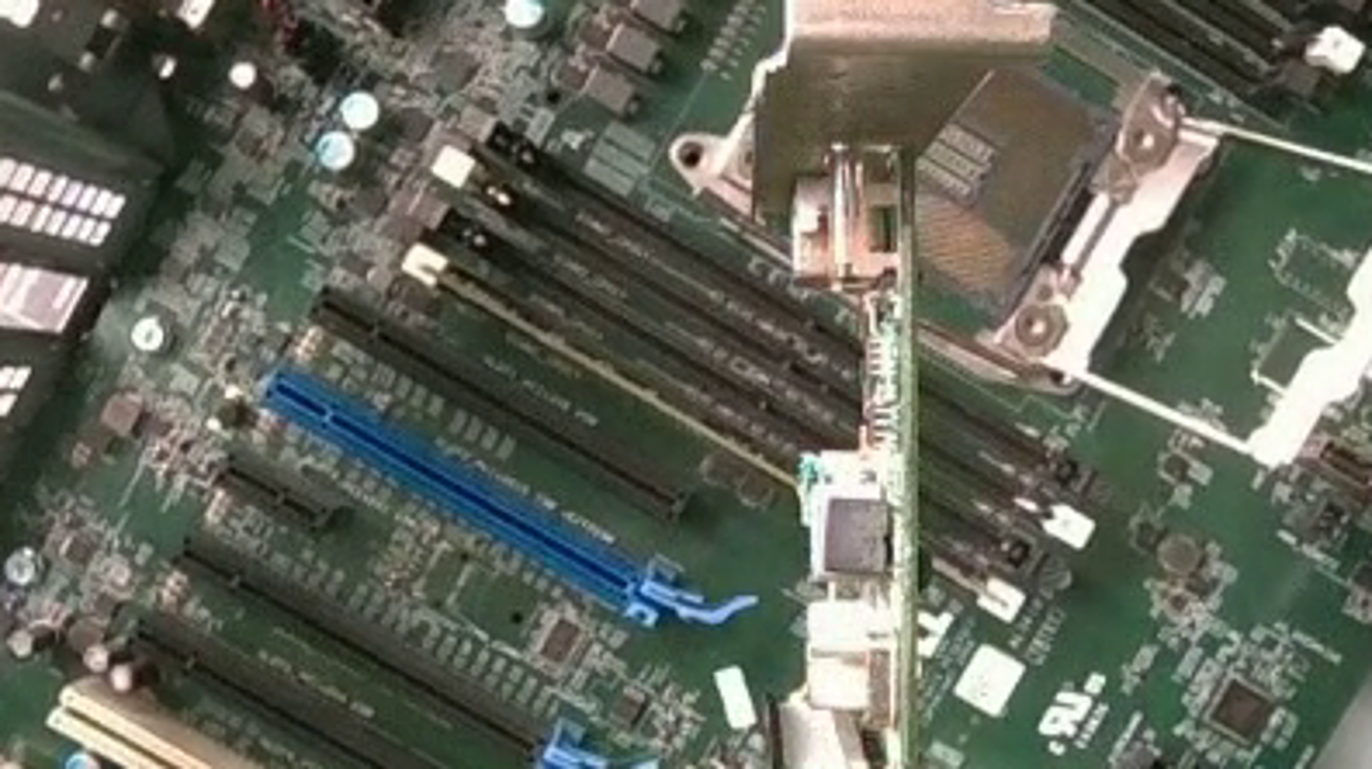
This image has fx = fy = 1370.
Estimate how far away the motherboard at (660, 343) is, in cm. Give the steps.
Real size ≈ 29.5 cm
Edge pixels: (171, 84), (1346, 706)
Size in the image = sqrt((1346 - 171)^2 + (706 - 84)^2) = 1329 px
Distance = focal length * real size / size in the image = 1370 * 29.5 / 1329 = 30.4 cm
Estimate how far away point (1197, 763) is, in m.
0.309
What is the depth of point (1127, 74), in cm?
29.7
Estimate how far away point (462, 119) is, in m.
0.284
